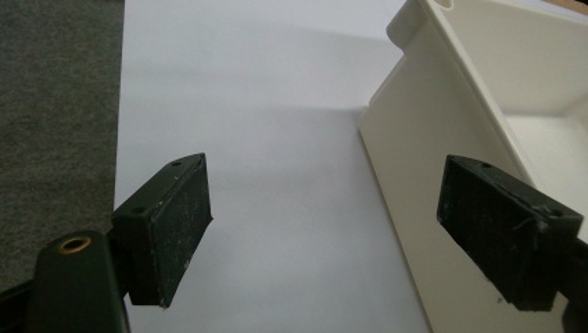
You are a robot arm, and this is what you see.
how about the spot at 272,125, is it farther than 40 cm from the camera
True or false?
False.
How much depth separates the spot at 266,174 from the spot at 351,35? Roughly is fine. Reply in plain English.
8 cm.
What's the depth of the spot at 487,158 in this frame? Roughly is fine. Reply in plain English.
Its depth is about 11 cm.
